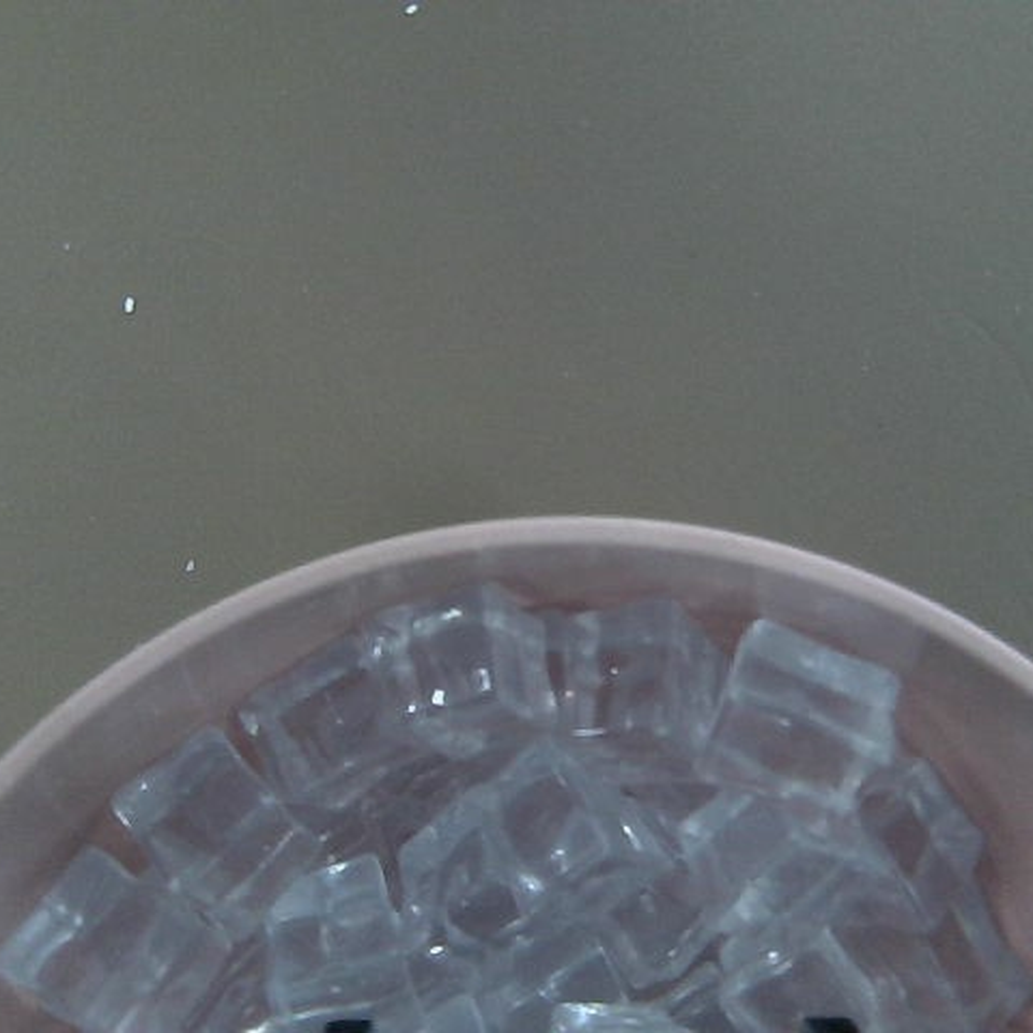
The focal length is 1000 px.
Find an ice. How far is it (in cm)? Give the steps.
Location: (211, 827)
Endpoints: (155, 766), (274, 896)
Apparent span = √((274 - 155)² + (896 - 766)²) = 176 px
Real span ≈ 2.9 cm
Depth = focal length × real span / apparent span = 1000 × 2.9 / 176 = 16.5 cm
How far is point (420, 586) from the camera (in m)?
0.144
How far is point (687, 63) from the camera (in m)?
0.232
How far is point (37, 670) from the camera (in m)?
0.221
